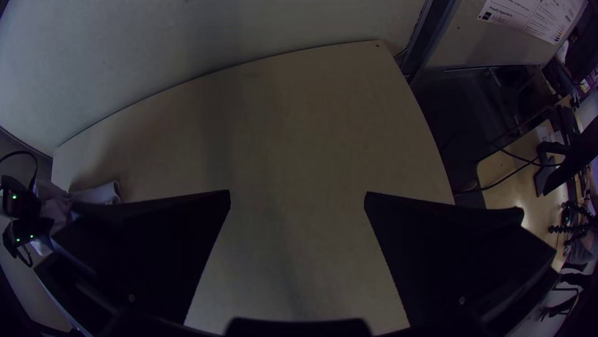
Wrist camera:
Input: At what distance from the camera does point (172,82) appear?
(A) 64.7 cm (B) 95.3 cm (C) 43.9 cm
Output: (C) 43.9 cm
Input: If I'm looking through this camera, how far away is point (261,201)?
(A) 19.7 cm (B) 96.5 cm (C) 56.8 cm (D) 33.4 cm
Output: (D) 33.4 cm
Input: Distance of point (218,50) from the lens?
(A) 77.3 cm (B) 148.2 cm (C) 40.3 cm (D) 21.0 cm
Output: (C) 40.3 cm
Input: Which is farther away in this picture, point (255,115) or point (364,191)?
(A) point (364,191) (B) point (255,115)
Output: (B) point (255,115)
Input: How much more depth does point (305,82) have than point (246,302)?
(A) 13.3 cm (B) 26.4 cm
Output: (A) 13.3 cm
